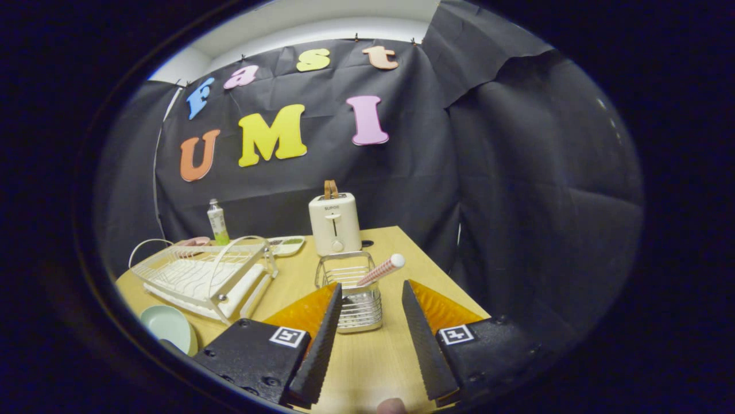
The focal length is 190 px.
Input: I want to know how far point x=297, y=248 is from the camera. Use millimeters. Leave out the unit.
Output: 521
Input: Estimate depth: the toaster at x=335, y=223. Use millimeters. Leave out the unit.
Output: 445
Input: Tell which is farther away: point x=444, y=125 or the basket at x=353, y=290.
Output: point x=444, y=125
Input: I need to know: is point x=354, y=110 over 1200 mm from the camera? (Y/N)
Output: N.
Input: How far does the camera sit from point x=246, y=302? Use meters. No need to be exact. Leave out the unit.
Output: 0.23
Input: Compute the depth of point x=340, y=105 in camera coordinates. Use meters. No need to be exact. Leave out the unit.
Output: 0.71
